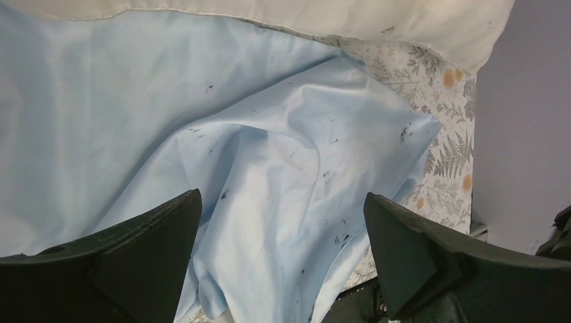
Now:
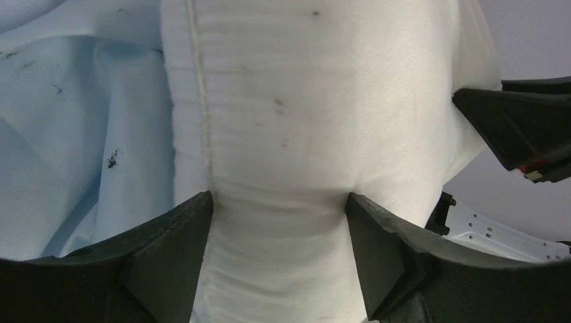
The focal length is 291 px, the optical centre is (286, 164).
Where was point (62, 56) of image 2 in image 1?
[217, 133]
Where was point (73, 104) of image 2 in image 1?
[214, 159]
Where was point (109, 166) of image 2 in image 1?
[223, 199]
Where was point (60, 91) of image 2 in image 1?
[210, 150]
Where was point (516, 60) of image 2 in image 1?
out of view
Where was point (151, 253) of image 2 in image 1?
on the gripper
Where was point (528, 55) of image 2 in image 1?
out of view
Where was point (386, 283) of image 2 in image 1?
on the gripper
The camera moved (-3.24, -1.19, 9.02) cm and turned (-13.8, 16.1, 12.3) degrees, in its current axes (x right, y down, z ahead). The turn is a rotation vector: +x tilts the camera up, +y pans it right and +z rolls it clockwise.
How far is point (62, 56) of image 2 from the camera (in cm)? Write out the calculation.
Same point in image 1: (217, 133)
Lens distortion: small
Corrected for the turn = (217, 133) rotated by (13.8, -16.1, -12.3) degrees = (101, 79)
Disparity in x = 101 − 62 = 39 px
Pixels from centre = 101 − 286 = -185 px
Depth = (focal length × move right − pixels from centre × move ahead) ÷ disparity = (291 × (-3.24) − (-185) × 9.02) ÷ 39 = (-942.84 − (-1668.7)) ÷ 39 = 725.86 ÷ 39 = 18.6 cm
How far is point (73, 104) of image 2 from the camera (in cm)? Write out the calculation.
Same point in image 1: (214, 159)
Lens distortion: small
Corrected for the turn = (214, 159) rotated by (13.8, -16.1, -12.3) degrees = (107, 110)
Disparity in x = 107 − 73 = 34 px
Pixels from centre = 107 − 286 = -179 px
Depth = (focal length × move right − pixels from centre × move ahead) ÷ disparity = (291 × (-3.24) − (-179) × 9.02) ÷ 34 = (-942.84 − (-1614.58)) ÷ 34 = 671.74 ÷ 34 = 19.8 cm
